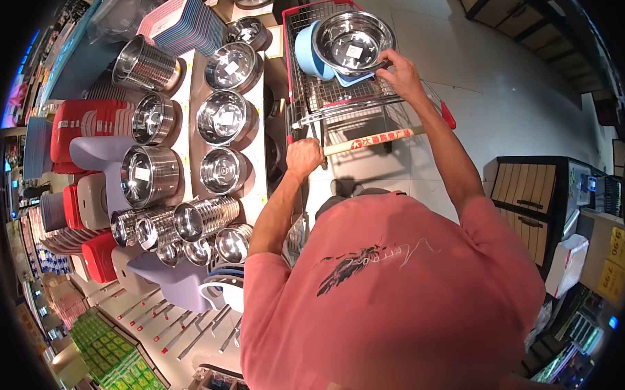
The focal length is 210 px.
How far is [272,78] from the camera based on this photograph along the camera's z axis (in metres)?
0.88

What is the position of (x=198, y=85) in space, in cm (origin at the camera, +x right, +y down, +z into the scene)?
(-42.3, -40.4, 61.5)

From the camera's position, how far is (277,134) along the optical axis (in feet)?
3.10

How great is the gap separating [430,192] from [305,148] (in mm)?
1268

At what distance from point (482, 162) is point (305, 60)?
1.57 meters

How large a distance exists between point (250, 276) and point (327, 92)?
102.8 cm

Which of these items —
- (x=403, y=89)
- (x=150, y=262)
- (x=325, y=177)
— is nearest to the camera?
(x=403, y=89)

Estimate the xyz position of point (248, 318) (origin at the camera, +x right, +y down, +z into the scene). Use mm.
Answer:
(-97, 186, 267)

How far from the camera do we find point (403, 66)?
33.1 cm

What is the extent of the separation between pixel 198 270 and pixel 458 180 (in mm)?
1011

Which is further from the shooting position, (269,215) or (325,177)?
(325,177)

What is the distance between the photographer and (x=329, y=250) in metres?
0.36

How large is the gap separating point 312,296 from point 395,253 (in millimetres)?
136

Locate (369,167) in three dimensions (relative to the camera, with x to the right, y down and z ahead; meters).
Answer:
(0.397, -0.194, 1.437)

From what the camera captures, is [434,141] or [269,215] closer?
[434,141]

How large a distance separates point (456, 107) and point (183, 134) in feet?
5.90

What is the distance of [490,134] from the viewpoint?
1285 mm

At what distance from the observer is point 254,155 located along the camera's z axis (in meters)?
0.73

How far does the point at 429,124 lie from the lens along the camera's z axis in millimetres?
360

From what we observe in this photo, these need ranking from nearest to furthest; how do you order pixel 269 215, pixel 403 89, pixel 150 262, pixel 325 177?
1. pixel 403 89
2. pixel 269 215
3. pixel 150 262
4. pixel 325 177

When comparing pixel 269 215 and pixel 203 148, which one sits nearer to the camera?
pixel 269 215

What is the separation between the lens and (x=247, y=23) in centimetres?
64.0

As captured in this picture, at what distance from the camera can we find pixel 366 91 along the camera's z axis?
40.04 inches
